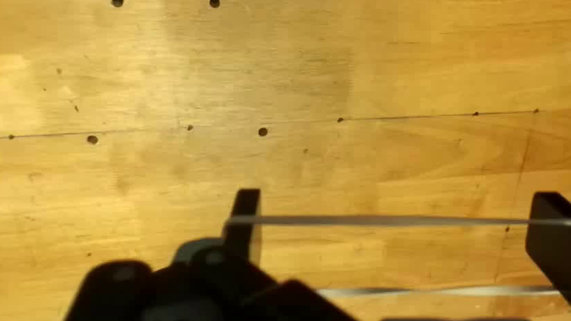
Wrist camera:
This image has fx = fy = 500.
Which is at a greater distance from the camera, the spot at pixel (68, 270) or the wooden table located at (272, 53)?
spot at pixel (68, 270)
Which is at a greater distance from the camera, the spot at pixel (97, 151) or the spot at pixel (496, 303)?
spot at pixel (496, 303)
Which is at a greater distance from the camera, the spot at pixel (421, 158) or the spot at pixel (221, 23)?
spot at pixel (421, 158)
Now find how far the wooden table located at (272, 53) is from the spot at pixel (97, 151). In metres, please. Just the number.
0.188
